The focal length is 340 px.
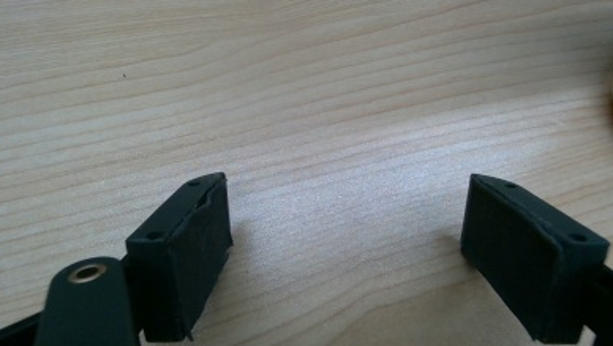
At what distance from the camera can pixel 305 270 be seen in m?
0.101

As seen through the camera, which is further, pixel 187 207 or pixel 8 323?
pixel 8 323

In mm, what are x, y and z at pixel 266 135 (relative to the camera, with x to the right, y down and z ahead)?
(-15, -14, 125)

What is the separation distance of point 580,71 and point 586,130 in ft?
0.103

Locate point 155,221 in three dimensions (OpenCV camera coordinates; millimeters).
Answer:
(-29, 10, 67)

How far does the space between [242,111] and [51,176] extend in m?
0.069

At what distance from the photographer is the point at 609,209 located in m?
0.108

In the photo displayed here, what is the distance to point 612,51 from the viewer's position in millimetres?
145

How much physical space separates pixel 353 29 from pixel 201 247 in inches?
4.79

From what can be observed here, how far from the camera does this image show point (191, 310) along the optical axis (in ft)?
0.225

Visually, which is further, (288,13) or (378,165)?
(288,13)

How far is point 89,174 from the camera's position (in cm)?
11.8

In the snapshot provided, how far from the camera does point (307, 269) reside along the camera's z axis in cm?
10.1

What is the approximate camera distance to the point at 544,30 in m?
0.152

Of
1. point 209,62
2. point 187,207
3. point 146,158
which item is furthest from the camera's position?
point 209,62

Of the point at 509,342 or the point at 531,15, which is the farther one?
the point at 531,15

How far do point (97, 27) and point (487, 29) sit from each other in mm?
177

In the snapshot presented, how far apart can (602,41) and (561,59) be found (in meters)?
0.024

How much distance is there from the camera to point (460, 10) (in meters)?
0.160

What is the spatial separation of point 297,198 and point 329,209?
11mm

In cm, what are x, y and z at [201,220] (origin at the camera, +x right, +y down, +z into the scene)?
(-2.3, 1.0, 7.5)

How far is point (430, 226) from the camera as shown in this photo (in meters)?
0.107

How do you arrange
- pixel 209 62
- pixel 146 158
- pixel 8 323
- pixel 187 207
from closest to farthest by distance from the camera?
pixel 187 207
pixel 8 323
pixel 146 158
pixel 209 62
